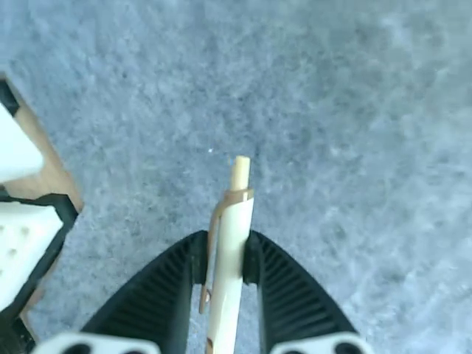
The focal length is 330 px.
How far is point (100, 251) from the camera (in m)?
0.150
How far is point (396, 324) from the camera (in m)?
0.156
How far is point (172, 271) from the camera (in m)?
0.103
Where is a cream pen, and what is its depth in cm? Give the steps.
Position in the image: (232, 222)
Opposite edges: (207, 252), (243, 257)
Size in the image = sqrt((243 - 207)^2 + (257 - 252)^2) = 36 px
True size ≈ 1.4 cm
Depth = focal length * true size / size in the image = 330 * 1.4 / 36 = 12.8 cm
